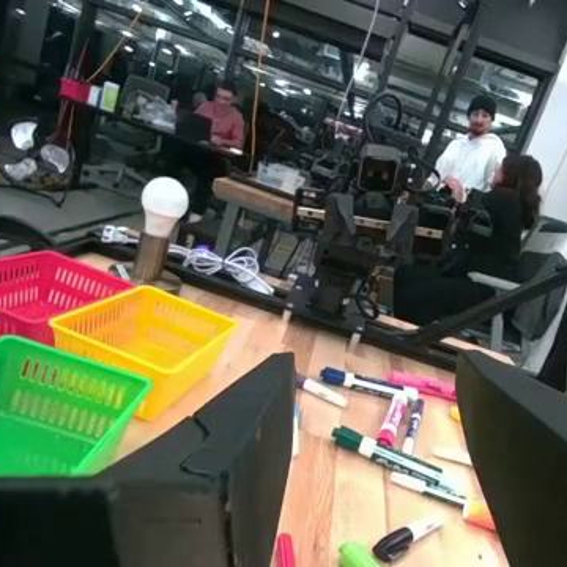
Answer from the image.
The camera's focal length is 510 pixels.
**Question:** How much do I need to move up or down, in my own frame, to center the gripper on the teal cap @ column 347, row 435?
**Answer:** down 24 centimeters

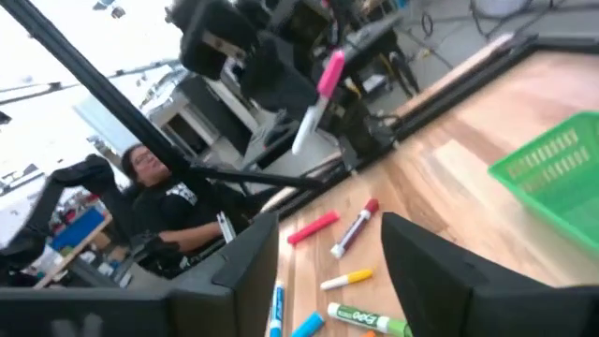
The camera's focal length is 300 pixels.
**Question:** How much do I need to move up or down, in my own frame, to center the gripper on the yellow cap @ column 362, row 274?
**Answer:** down 22 centimeters

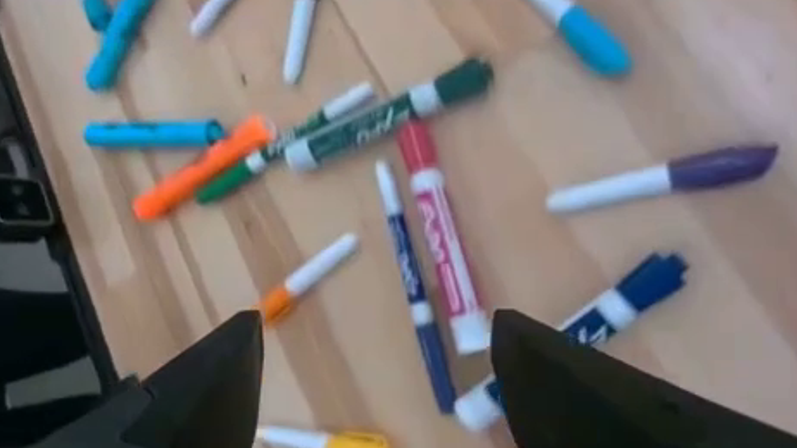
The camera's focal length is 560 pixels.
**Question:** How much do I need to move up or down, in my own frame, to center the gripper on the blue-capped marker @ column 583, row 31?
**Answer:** up 5 centimeters

